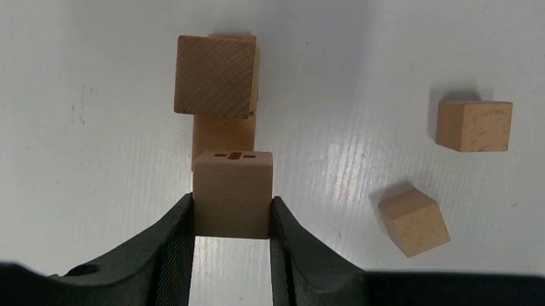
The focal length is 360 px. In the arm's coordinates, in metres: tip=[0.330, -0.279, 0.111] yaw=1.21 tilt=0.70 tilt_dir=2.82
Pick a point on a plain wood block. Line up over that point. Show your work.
Plain wood block: pixel (215, 133)
Spot straight below the gripper: (233, 201)
Gap right in the image: about -0.010 m
Gap up in the image: about 0.025 m
Image right, in the arm's axes = (cos(yaw), sin(yaw)) = (cos(1.21), sin(1.21)) = (0.353, 0.936)
Image up, in the arm's axes = (-sin(yaw), cos(yaw)) = (-0.936, 0.353)
Move = gap right * image right + gap up * image up = -0.010 * (0.353, 0.936) + 0.025 * (-0.936, 0.353) = (-0.027, -0.001) m
New position = tip + move = (0.330, -0.279) + (-0.027, -0.001) = (0.303, -0.280) m
Distance to move = sqrt((-0.027)^2 + (-0.001)^2) = 0.027 m
Lined up before the move (within 0.02 m)? 0.027 >= 0.02, so no
